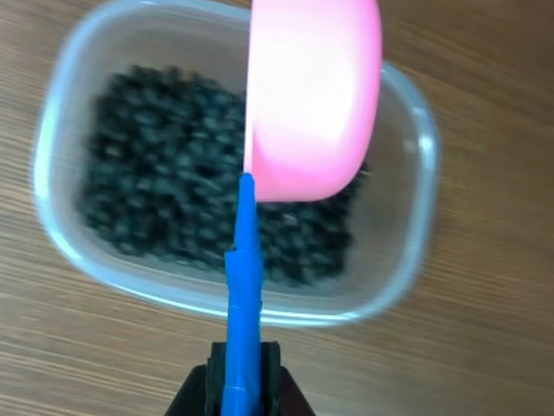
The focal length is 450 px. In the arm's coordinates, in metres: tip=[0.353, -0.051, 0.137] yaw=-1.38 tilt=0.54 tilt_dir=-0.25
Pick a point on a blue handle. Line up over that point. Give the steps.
Blue handle: at (239, 409)
Going straight down, the gripper lands at: (241, 388)
Error right in the picture ≈ -0.006 m
Error up in the picture ≈ 0.004 m
Picture right, in the arm's axes = (cos(yaw), sin(yaw)) = (cos(-1.38), sin(-1.38)) = (0.190, -0.982)
Picture up, in the arm's axes = (-sin(yaw), cos(yaw)) = (0.982, 0.190)
Move = error right × picture right + error up × picture up = -0.006 × (0.190, -0.982) + 0.004 × (0.982, 0.190) = (0.003, 0.007) m
Goal = tip + move = (0.353, -0.051) + (0.003, 0.007) = (0.356, -0.044) m
Distance to move = √(0.003² + 0.007²) = 0.008 m
Lined up to begin with (within 0.02 m)? 0.008 < 0.02, so yes
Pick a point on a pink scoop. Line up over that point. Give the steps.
Pink scoop: at (317, 36)
Going straight down, the gripper lands at: (241, 388)
Error right in the picture ≈ 0.021 m
Error up in the picture ≈ 0.083 m
Picture right, in the arm's axes = (cos(yaw), sin(yaw)) = (cos(-1.38), sin(-1.38)) = (0.190, -0.982)
Picture up, in the arm's axes = (-sin(yaw), cos(yaw)) = (0.982, 0.190)
Move = error right × picture right + error up × picture up = 0.021 × (0.190, -0.982) + 0.083 × (0.982, 0.190) = (0.085, -0.005) m
Goal = tip + move = (0.353, -0.051) + (0.085, -0.005) = (0.438, -0.056) m
Distance to move = √(0.085² + (-0.005)²) = 0.085 m
Lined up to begin with (within 0.02 m)? 0.085 ≥ 0.02, so no
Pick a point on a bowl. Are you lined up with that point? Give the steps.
Bowl: at (154, 29)
Going straight down, the gripper lands at: (241, 388)
Error right in the picture ≈ -0.016 m
Error up in the picture ≈ 0.118 m
Picture right, in the arm's axes = (cos(yaw), sin(yaw)) = (cos(-1.38), sin(-1.38)) = (0.190, -0.982)
Picture up, in the arm's axes = (-sin(yaw), cos(yaw)) = (0.982, 0.190)
Move = error right × picture right + error up × picture up = -0.016 × (0.190, -0.982) + 0.118 × (0.982, 0.190) = (0.113, 0.038) m
Goal = tip + move = (0.353, -0.051) + (0.113, 0.038) = (0.466, -0.013) m
Distance to move = √(0.113² + 0.038²) = 0.119 m
Lined up (within 0.02 m)? 0.119 ≥ 0.02, so no
